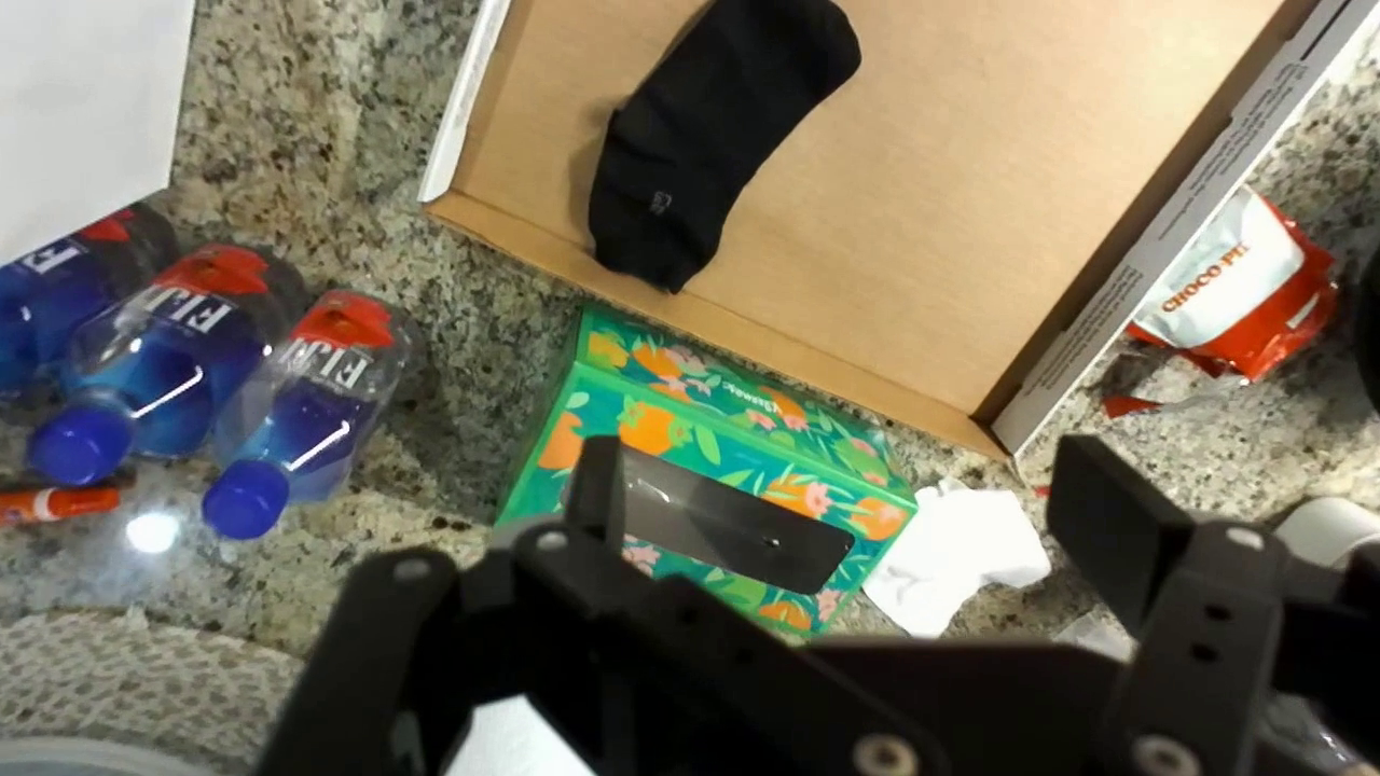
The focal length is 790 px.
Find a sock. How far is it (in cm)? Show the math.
Location: (763, 57)
Edge pixels: (646, 79), (759, 165)
Size in pixels = √((759 - 646)² + (165 - 79)²) = 142 px
Actual size ≈ 7.9 cm
Distance from the camera = focal length × actual size / size in pixels = 790 × 7.9 / 142 = 44.0 cm
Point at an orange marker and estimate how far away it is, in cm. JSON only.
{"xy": [50, 504], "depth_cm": 39.1}
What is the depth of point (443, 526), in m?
0.448
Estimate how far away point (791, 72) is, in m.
0.425
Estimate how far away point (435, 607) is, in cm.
9.9
